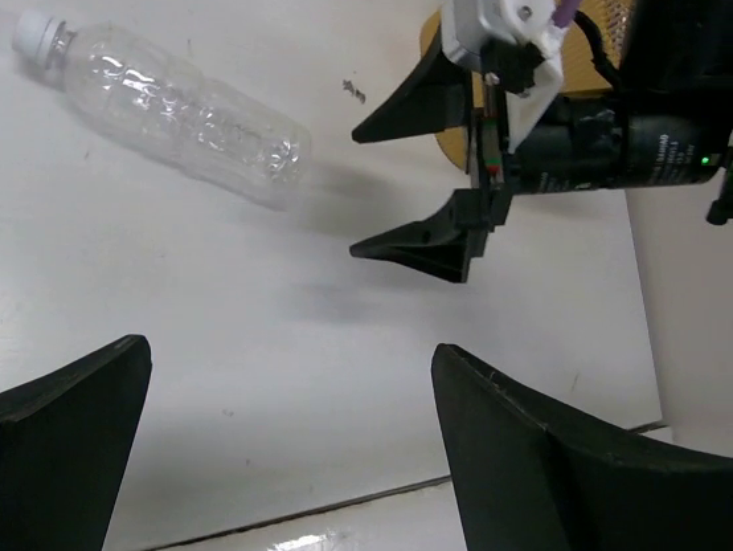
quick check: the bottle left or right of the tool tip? left
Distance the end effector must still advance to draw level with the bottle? 26.7 centimeters
